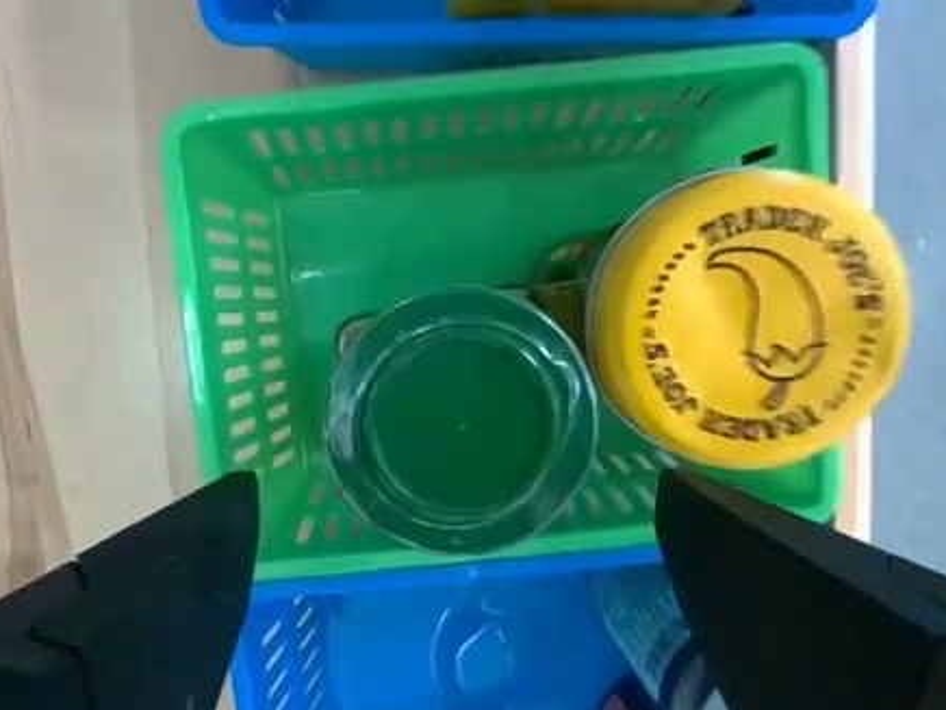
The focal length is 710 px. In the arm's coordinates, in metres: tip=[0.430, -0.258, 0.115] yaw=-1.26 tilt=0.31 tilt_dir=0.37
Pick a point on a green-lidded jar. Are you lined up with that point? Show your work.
Green-lidded jar: pixel (458, 417)
Where the gripper would land: (474, 498)
Gap right in the picture ~ -0.003 m
Gap up in the picture ~ 0.013 m
Picture right, in the arm's axes = (cos(yaw), sin(yaw)) = (cos(-1.26), sin(-1.26)) = (0.306, -0.952)
Picture up, in the arm's axes = (-sin(yaw), cos(yaw)) = (0.952, 0.306)
Move = gap right * picture right + gap up * picture up = -0.003 * (0.306, -0.952) + 0.013 * (0.952, 0.306) = (0.011, 0.007) m
Goal = tip + move = (0.430, -0.258) + (0.011, 0.007) = (0.441, -0.251) m
Length of the move = sqrt(0.011**2 + 0.007**2) = 0.013 m
Lined up (within 0.02 m)? 0.013 < 0.02, so yes
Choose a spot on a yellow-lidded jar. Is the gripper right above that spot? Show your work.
Yellow-lidded jar: pixel (751, 320)
Where the gripper would land: (474, 498)
Gap right in the picture ~ 0.044 m
Gap up in the picture ~ 0.029 m
Picture right, in the arm's axes = (cos(yaw), sin(yaw)) = (cos(-1.26), sin(-1.26)) = (0.306, -0.952)
Picture up, in the arm's axes = (-sin(yaw), cos(yaw)) = (0.952, 0.306)
Move = gap right * picture right + gap up * picture up = 0.044 * (0.306, -0.952) + 0.029 * (0.952, 0.306) = (0.041, -0.033) m
Goal = tip + move = (0.430, -0.258) + (0.041, -0.033) = (0.471, -0.291) m
Length of the move = sqrt(0.041**2 + (-0.033)**2) = 0.053 m
Lined up (within 0.02 m)? 0.053 >= 0.02, so no
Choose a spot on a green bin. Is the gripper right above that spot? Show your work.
Green bin: pixel (222, 259)
Where the gripper would land: (474, 498)
Gap right in the picture ~ -0.059 m
Gap up in the picture ~ 0.046 m
Picture right, in the arm's axes = (cos(yaw), sin(yaw)) = (cos(-1.26), sin(-1.26)) = (0.306, -0.952)
Picture up, in the arm's axes = (-sin(yaw), cos(yaw)) = (0.952, 0.306)
Move = gap right * picture right + gap up * picture up = -0.059 * (0.306, -0.952) + 0.046 * (0.952, 0.306) = (0.026, 0.070) m
Goal = tip + move = (0.430, -0.258) + (0.026, 0.070) = (0.456, -0.188) m
Length of the move = sqrt(0.026**2 + 0.070**2) = 0.075 m
Lined up (within 0.02 m)? 0.075 >= 0.02, so no
